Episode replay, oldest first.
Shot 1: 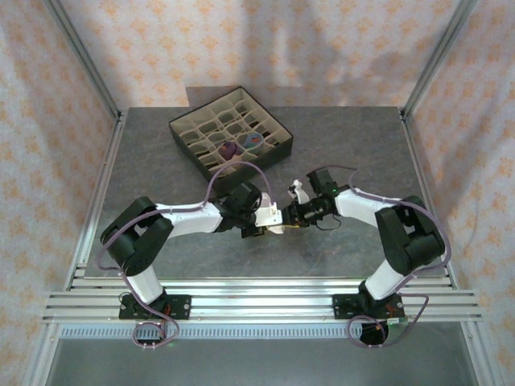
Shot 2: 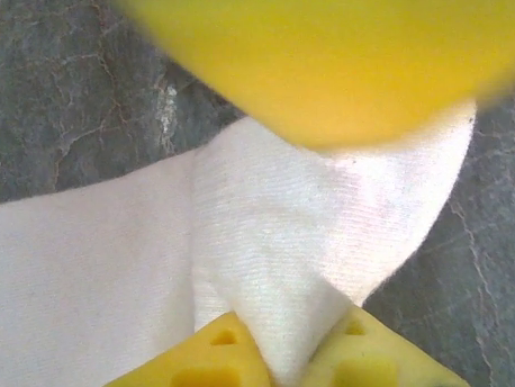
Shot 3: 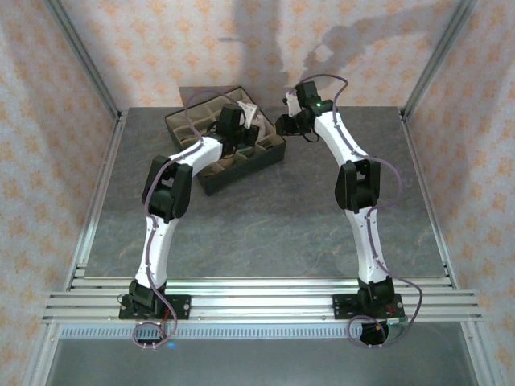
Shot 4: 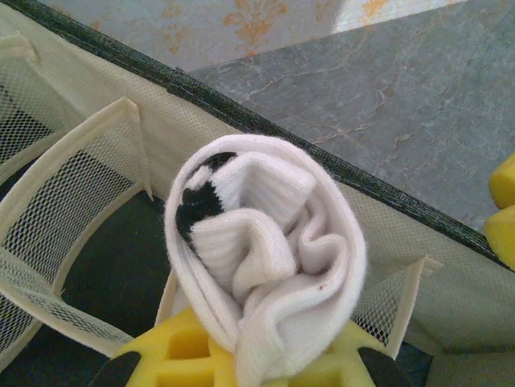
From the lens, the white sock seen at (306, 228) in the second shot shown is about 8 centimetres away.
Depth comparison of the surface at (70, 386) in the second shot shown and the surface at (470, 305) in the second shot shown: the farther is the surface at (70, 386) in the second shot shown.
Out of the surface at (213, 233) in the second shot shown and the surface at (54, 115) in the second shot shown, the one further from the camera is the surface at (54, 115) in the second shot shown.
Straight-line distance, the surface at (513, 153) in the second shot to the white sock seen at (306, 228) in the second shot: 6 centimetres.
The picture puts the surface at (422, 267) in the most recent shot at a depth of 11 centimetres.
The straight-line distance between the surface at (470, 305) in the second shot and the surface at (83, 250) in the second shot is 10 centimetres.
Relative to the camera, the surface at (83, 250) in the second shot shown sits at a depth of 13 centimetres.
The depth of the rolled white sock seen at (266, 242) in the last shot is 6 centimetres.
